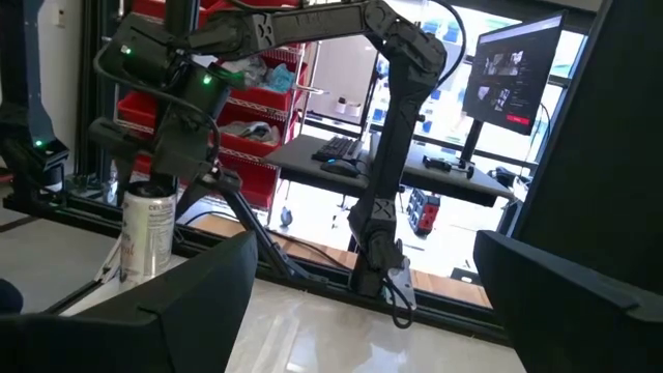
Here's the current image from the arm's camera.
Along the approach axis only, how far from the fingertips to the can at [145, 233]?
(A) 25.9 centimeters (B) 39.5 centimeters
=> A
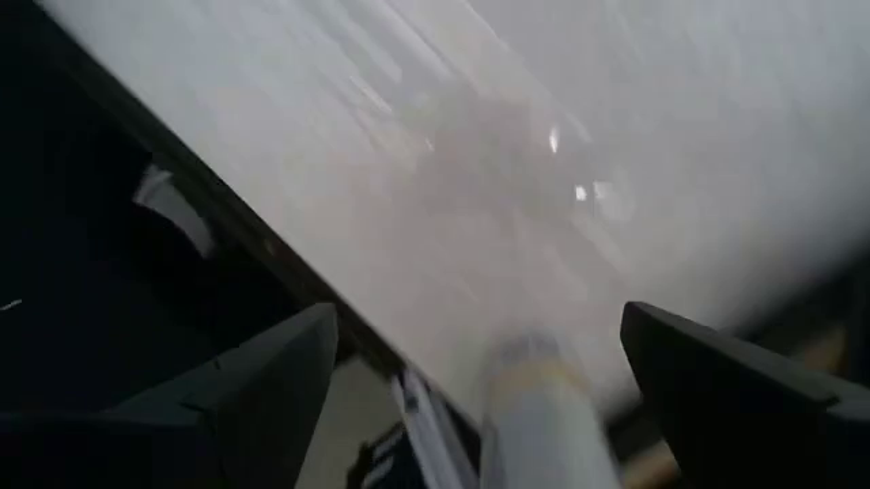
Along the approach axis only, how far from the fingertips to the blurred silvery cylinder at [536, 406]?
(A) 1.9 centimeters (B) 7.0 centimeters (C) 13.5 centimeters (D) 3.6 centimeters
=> B
